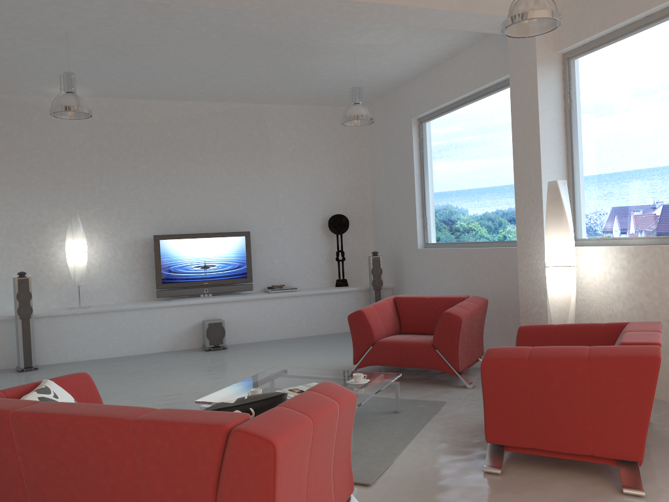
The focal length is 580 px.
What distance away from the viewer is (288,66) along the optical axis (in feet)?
23.1

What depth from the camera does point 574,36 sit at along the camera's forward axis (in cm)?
514

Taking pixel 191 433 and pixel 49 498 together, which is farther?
pixel 49 498

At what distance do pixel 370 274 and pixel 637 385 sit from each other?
5.67 metres

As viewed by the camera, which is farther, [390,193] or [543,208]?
[390,193]

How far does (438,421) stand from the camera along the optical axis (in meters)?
4.24

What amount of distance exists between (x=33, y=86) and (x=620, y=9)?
6.66 metres

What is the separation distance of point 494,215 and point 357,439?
11.7ft

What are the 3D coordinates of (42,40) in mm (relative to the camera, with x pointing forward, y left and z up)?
(5764, 2902, 2096)

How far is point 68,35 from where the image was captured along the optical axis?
5.68m

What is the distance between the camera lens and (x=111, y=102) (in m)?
8.08

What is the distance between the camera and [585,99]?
523cm

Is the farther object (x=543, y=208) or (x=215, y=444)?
(x=543, y=208)

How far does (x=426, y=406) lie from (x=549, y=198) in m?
2.04

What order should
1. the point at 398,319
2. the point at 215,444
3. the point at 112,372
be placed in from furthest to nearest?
the point at 112,372 > the point at 398,319 > the point at 215,444

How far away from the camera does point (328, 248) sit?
9187 millimetres

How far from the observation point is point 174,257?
8.13m

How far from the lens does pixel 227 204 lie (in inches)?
340

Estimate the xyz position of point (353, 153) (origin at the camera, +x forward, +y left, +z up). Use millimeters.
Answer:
(9333, -300, 1573)

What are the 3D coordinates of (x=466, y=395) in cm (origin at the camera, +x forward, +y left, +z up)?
(492, -112, -122)

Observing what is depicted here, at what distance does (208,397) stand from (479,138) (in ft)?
14.4

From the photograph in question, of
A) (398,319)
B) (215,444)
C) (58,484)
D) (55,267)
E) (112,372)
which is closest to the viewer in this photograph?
(215,444)

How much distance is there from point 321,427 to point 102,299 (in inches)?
256
